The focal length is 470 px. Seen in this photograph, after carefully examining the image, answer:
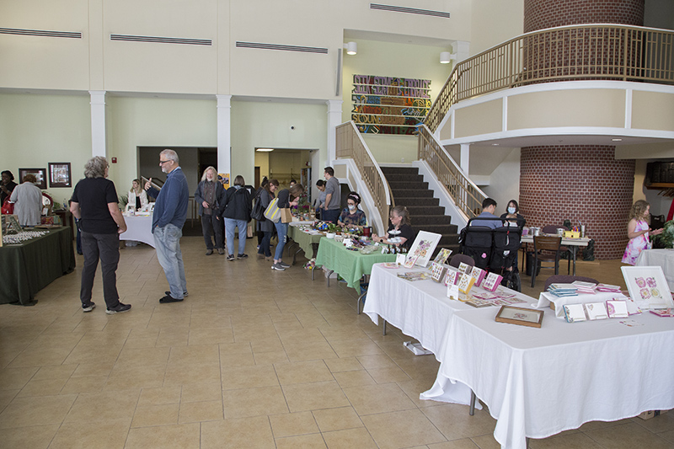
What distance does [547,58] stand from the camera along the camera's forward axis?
9977 mm

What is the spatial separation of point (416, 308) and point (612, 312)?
1.48m

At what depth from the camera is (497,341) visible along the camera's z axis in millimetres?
2811

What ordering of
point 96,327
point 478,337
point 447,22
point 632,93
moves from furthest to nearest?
1. point 447,22
2. point 632,93
3. point 96,327
4. point 478,337

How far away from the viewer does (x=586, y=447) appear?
117 inches

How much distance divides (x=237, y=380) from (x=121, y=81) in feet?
32.7

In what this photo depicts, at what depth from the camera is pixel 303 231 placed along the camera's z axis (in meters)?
8.11

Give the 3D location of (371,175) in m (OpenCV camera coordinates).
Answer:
(0.73, -1.03, 9.96)

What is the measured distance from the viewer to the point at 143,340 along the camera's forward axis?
15.8 ft

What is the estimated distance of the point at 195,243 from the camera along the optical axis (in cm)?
1145

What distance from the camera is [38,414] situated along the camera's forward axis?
3.34 meters

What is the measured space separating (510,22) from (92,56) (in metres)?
10.1

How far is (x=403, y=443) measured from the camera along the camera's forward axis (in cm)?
303

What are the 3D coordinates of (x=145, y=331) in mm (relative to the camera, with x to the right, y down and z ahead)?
(-2058, 1149, 5094)

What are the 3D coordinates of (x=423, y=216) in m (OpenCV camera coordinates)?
(1.78, -0.16, 9.80)

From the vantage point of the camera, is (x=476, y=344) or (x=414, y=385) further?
(x=414, y=385)

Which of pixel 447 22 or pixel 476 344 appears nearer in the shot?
pixel 476 344

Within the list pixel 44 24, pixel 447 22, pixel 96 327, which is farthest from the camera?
pixel 447 22

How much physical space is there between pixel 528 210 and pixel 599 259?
1.79m

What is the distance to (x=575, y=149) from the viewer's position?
10.1m

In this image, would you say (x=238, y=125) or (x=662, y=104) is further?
(x=238, y=125)

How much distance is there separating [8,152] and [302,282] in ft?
30.0

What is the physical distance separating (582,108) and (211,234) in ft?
24.8
